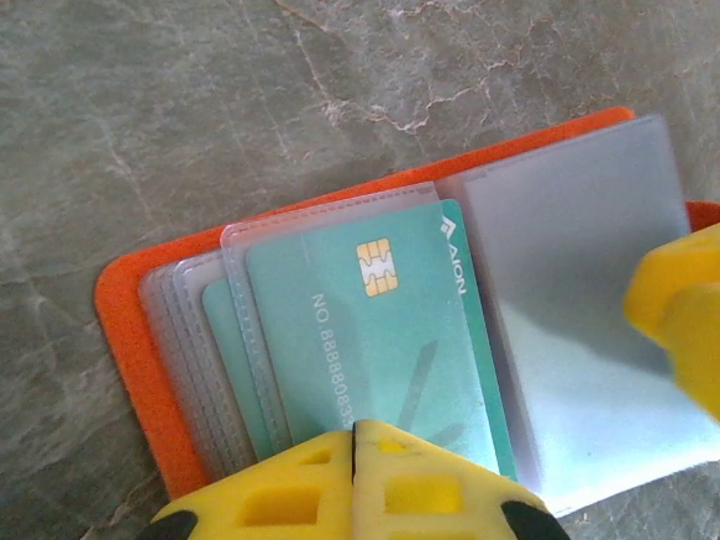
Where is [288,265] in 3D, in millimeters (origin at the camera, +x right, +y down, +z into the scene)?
(-14, -1, 92)

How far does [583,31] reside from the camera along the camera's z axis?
198mm

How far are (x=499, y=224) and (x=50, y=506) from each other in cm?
10.5

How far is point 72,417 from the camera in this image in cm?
7.9

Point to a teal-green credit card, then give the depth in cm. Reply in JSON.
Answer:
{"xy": [374, 330], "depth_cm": 10.1}

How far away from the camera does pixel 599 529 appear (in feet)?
0.567

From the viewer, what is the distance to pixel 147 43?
9.1 centimetres

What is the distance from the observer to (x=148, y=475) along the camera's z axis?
0.085m

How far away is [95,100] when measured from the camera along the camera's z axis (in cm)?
8.5

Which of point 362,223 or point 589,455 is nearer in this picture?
point 362,223

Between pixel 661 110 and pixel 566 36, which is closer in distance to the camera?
pixel 566 36

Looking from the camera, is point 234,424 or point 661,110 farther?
point 661,110

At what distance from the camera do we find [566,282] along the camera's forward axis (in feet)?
0.399

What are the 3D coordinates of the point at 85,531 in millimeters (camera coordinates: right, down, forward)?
(-45, 43, 78)

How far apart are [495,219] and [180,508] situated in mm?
90

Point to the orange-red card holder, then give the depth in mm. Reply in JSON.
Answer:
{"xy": [121, 330], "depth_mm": 83}

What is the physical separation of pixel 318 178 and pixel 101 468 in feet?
0.234

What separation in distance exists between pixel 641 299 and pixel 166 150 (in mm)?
101

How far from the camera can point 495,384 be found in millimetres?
118
